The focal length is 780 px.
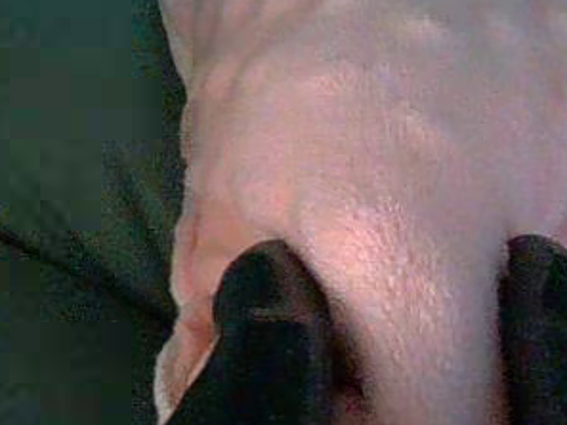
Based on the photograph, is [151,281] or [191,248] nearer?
[191,248]

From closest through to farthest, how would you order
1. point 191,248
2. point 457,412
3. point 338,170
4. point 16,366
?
1. point 457,412
2. point 338,170
3. point 191,248
4. point 16,366

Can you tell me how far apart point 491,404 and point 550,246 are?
2.3cm

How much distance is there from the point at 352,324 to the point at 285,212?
0.019 metres

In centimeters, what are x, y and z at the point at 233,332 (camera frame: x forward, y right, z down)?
(7.5, -0.5, 1.2)

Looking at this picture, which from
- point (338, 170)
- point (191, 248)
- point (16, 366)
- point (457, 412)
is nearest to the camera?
point (457, 412)

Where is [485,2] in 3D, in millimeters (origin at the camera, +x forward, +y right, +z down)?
(124, 33, -34)

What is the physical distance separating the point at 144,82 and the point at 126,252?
44mm

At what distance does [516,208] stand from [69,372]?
0.123m

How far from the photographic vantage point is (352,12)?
4.49 inches

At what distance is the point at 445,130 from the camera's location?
99mm

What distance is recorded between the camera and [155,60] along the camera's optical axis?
20.7 centimetres

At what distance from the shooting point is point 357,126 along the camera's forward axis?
0.097 m

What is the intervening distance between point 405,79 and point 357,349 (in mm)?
40

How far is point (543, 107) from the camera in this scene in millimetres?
116

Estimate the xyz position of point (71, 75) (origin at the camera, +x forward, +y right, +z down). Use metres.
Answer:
(0.204, -0.054, -0.035)

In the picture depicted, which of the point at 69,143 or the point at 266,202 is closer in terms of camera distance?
the point at 266,202

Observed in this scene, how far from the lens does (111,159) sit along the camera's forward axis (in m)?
0.199

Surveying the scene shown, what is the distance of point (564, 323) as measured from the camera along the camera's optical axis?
7.4cm

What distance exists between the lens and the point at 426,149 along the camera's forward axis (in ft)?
0.312

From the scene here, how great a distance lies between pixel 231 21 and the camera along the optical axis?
14.8 cm

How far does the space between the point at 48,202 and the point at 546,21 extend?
0.413 ft
